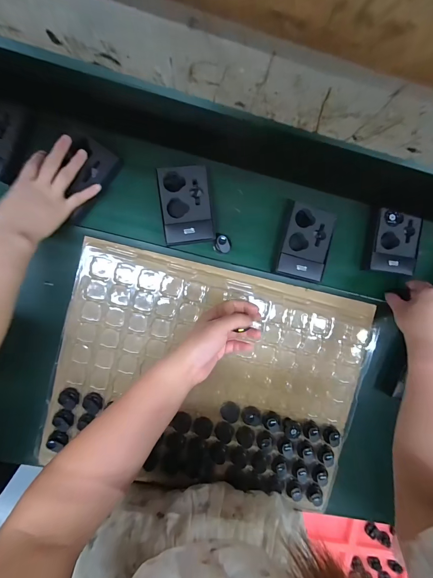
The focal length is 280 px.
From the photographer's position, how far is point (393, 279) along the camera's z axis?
0.515m

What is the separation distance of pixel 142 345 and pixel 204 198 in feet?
0.865

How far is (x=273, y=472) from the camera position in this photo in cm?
49.0

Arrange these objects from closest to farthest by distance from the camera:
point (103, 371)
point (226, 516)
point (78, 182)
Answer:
point (226, 516) → point (78, 182) → point (103, 371)

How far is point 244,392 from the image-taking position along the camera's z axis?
49.0cm

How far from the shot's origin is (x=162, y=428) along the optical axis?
1.034ft

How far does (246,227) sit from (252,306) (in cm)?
16.2

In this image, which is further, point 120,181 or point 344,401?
point 344,401

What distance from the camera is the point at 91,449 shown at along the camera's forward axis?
0.878ft

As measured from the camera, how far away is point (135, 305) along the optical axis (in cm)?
46.3

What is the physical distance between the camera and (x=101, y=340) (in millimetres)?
464

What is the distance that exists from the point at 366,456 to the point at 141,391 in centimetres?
45.2

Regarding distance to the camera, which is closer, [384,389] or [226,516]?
[226,516]

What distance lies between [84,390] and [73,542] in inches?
9.93

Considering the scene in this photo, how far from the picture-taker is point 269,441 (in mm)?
499

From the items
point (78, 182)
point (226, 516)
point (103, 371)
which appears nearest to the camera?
point (226, 516)

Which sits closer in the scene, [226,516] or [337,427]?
[226,516]

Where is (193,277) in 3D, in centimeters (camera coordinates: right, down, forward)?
(-3.8, -2.0, 46.0)

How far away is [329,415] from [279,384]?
112mm

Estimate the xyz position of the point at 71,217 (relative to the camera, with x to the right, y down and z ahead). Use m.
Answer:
(-0.225, -0.111, 0.436)

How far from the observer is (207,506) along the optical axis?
38.2 centimetres

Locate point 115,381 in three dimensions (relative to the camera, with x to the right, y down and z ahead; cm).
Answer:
(-17.1, 15.8, 47.7)

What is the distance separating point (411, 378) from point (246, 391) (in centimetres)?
24.5
